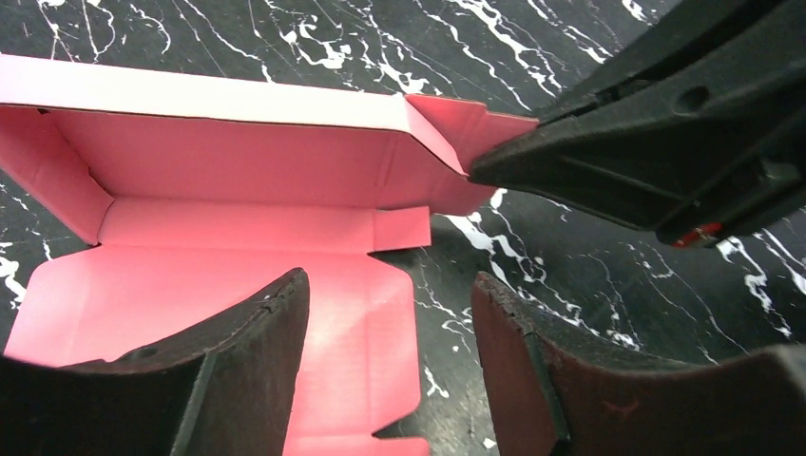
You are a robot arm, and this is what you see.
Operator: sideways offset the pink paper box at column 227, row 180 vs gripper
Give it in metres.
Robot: 0.070 metres left
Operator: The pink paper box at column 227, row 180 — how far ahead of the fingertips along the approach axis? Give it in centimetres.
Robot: 4.8 centimetres
